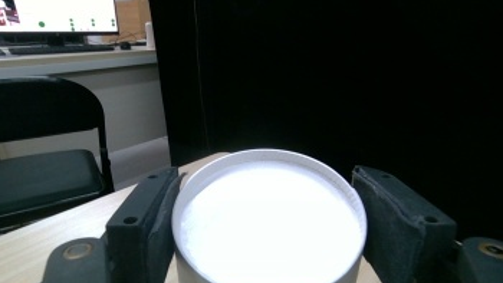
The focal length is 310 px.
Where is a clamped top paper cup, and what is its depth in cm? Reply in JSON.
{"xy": [269, 242], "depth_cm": 8.4}
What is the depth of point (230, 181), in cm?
10.5
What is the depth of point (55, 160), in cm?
110.9
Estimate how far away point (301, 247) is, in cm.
8.2
